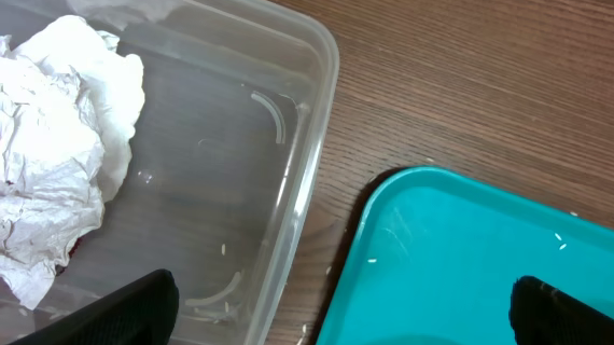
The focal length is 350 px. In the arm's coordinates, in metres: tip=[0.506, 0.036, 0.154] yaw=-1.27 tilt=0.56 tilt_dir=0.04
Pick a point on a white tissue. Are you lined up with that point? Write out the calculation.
White tissue: at (70, 84)
Going straight down, the gripper lands at: (309, 232)
Error right in the image ≈ -0.131 m
Error up in the image ≈ 0.084 m
Image right, in the arm's axes = (cos(yaw), sin(yaw)) = (cos(-1.27), sin(-1.27)) = (0.296, -0.955)
Image up, in the arm's axes = (-sin(yaw), cos(yaw)) = (0.955, 0.296)
Move = error right * image right + error up * image up = -0.131 * (0.296, -0.955) + 0.084 * (0.955, 0.296) = (0.041, 0.150) m
Goal = tip + move = (0.506, 0.036) + (0.041, 0.150) = (0.547, 0.186) m
Distance to move = sqrt(0.041^2 + 0.150^2) = 0.156 m
Lined up (within 0.02 m)? 0.156 >= 0.02, so no
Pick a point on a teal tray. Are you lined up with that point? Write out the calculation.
Teal tray: at (454, 236)
Going straight down, the gripper lands at: (309, 232)
Error right in the image ≈ 0.108 m
Error up in the image ≈ -0.004 m
Image right, in the arm's axes = (cos(yaw), sin(yaw)) = (cos(-1.27), sin(-1.27)) = (0.296, -0.955)
Image up, in the arm's axes = (-sin(yaw), cos(yaw)) = (0.955, 0.296)
Move = error right * image right + error up * image up = 0.108 * (0.296, -0.955) + (-0.004) * (0.955, 0.296) = (0.028, -0.104) m
Goal = tip + move = (0.506, 0.036) + (0.028, -0.104) = (0.534, -0.068) m
Distance to move = sqrt(0.028^2 + (-0.104)^2) = 0.108 m
Lined up (within 0.02 m)? 0.108 >= 0.02, so no
